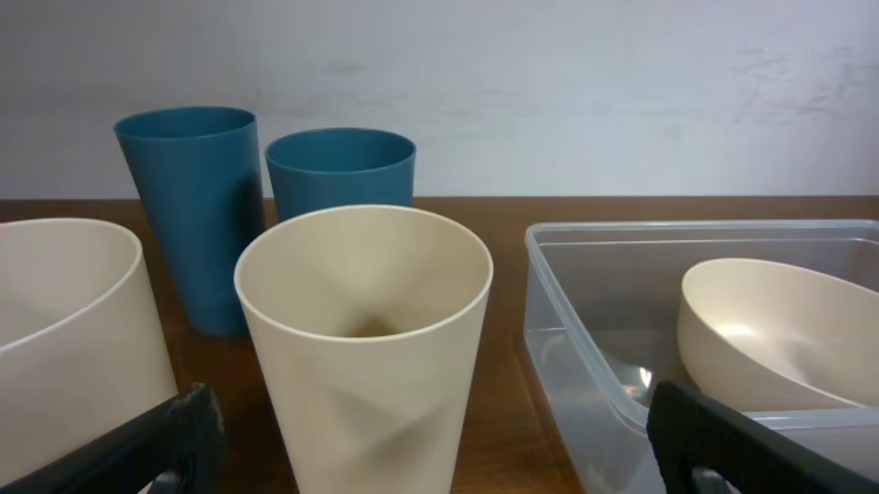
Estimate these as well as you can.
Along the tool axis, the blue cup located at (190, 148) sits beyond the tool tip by 0.21 m.
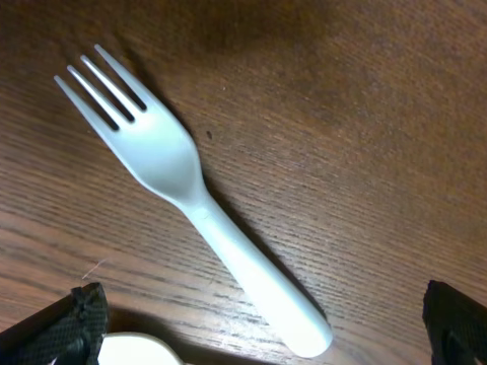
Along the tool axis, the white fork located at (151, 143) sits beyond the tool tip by 0.04 m.
